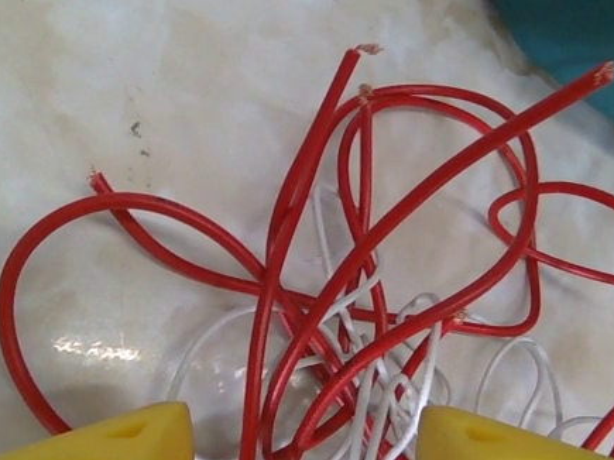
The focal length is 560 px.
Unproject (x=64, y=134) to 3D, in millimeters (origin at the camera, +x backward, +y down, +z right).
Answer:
(-121, -21, -54)

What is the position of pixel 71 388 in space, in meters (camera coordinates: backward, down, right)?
(-0.114, 0.033, -0.049)

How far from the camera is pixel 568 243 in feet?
0.671

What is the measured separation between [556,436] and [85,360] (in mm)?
148

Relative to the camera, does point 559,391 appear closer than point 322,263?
No

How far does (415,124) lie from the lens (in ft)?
0.575

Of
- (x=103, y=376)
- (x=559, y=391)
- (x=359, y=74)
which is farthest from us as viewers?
(x=559, y=391)

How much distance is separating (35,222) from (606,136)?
216 mm

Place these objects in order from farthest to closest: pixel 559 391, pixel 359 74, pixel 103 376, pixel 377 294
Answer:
pixel 559 391
pixel 359 74
pixel 377 294
pixel 103 376

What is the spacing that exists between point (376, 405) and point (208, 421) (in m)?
0.039

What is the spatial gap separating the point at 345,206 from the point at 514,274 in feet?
0.240

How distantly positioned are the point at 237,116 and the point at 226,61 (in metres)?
0.015

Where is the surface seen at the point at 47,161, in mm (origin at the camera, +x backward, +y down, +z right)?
(-119, -15, -56)

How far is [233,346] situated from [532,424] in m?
0.108

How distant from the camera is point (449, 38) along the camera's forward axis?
19.0cm

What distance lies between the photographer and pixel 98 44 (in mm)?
129

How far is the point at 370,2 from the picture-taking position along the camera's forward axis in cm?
17.4

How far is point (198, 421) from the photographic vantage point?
126 mm

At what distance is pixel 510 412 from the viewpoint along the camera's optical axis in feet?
0.576

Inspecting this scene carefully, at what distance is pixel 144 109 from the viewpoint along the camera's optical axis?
13.2cm

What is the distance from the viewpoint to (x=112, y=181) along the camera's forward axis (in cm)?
12.5

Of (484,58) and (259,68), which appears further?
(484,58)

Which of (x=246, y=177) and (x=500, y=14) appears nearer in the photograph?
(x=246, y=177)
